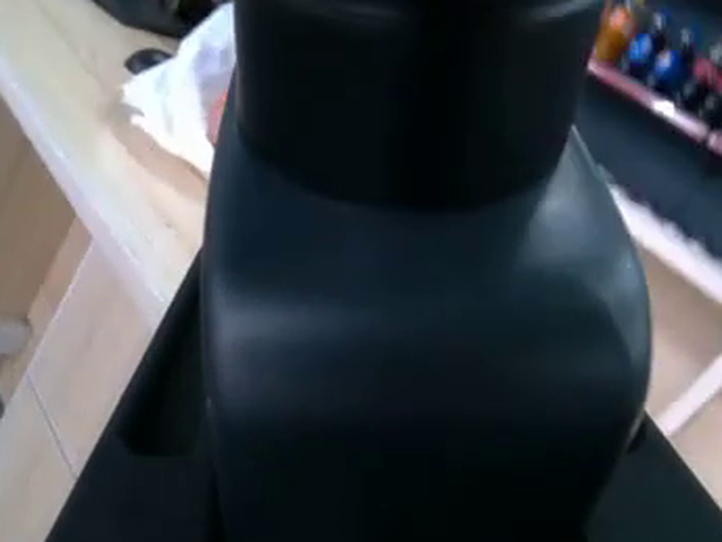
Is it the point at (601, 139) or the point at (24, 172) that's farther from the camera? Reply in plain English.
Between the point at (24, 172) and the point at (601, 139), the one that lies farther from the camera is the point at (601, 139).

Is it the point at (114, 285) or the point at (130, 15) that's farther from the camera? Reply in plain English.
Between the point at (130, 15) and the point at (114, 285), the one that lies farther from the camera is the point at (130, 15).

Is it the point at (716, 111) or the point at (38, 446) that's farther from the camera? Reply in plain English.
Between the point at (38, 446) and the point at (716, 111), the one that lies farther from the camera is the point at (716, 111).

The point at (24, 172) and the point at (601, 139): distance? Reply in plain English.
The point at (24, 172) and the point at (601, 139) are 1.84 meters apart.

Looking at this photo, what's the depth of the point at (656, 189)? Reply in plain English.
The camera sees the point at (656, 189) at a depth of 2.27 meters.

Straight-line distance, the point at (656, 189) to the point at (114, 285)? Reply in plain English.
The distance of the point at (656, 189) from the point at (114, 285) is about 2.15 meters.

